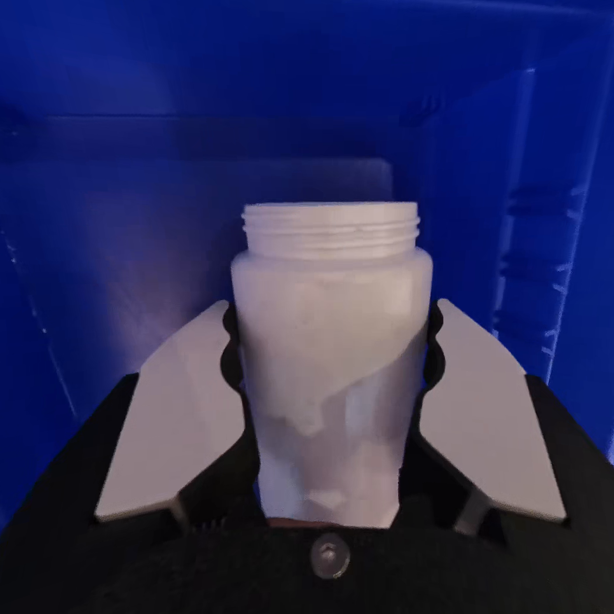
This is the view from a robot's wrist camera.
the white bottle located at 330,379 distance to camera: 101 millimeters.
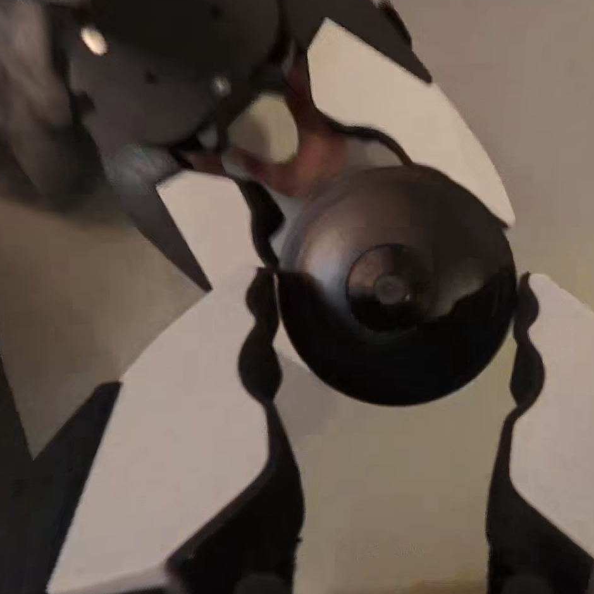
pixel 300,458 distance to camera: 364 millimeters.
